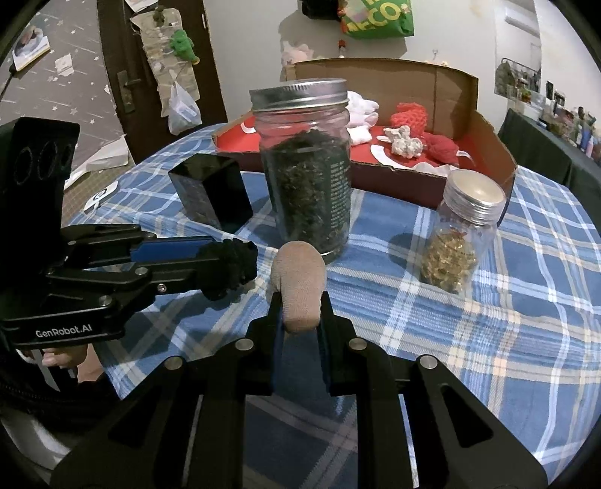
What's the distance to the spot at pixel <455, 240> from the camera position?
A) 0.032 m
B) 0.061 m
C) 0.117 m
C)
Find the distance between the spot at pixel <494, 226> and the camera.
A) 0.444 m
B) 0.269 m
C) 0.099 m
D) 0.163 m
C)
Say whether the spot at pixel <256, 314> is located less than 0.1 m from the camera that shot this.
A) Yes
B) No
B)
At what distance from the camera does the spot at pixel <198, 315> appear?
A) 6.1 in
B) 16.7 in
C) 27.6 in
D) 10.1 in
A)
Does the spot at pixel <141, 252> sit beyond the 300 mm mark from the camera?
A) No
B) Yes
A)
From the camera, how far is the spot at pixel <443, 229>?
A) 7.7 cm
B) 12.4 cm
B)
